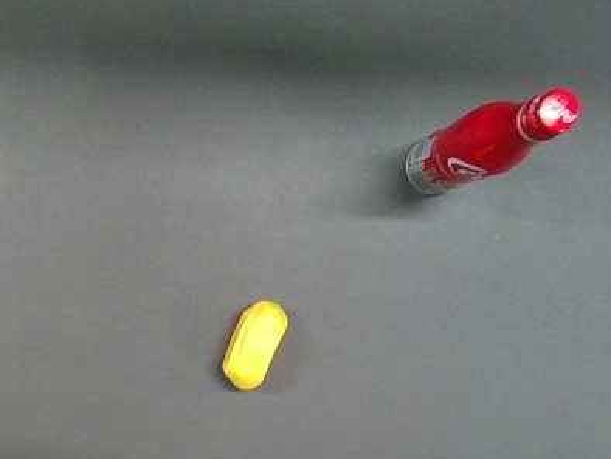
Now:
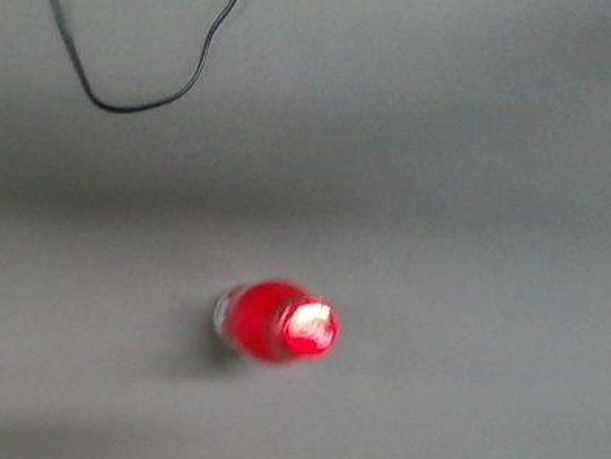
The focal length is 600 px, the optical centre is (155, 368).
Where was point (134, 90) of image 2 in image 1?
out of view
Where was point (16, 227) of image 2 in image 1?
[246, 81]
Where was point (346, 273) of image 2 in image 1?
hidden
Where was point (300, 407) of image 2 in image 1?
[474, 244]
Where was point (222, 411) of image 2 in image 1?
[408, 245]
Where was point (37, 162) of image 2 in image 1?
[268, 26]
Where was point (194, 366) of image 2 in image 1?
[387, 206]
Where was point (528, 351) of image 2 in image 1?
out of view
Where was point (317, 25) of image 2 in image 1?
out of view
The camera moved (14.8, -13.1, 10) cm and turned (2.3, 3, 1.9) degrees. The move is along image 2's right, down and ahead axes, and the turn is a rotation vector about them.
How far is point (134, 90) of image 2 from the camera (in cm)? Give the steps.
In image 1: out of view, so can't triangulate
Depth ≈ 43.6 cm
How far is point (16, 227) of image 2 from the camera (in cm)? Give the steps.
In image 1: (246, 81)
Lens distortion: small
Corrected for the turn = (246, 81) rotated by (-2.3, -3, -1.9) degrees = (204, 109)
Disparity in x = 204 − 16 = 188 px
Pixels from centre = 204 − 155 = 49 px
Depth = (focal length × move right − pixels from centre × move ahead) ÷ disparity = (600 × 14.8 − 49 × 10) ÷ 188 = (8880 − 490) ÷ 188 = 8390 ÷ 188 = 44.6 cm
